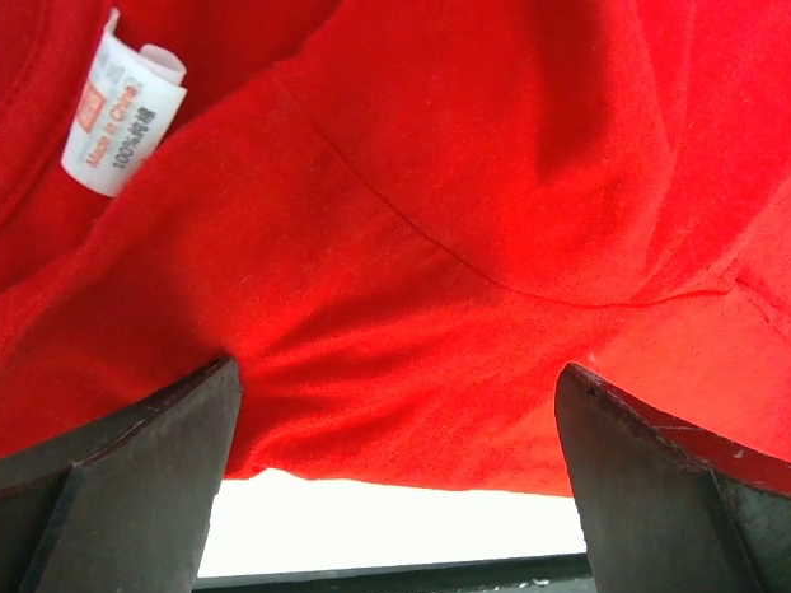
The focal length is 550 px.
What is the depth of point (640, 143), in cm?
15.0
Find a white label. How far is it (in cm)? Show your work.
Location: (118, 108)
Edge pixels: (99, 194), (150, 45)
Size in pixels = √((150 - 99)² + (194 - 45)²) = 157 px
Physical size ≈ 3.2 cm
Depth = focal length × physical size / size in pixels = 550 × 3.2 / 157 = 11.2 cm
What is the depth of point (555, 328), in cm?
18.9
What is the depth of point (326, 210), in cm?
13.4
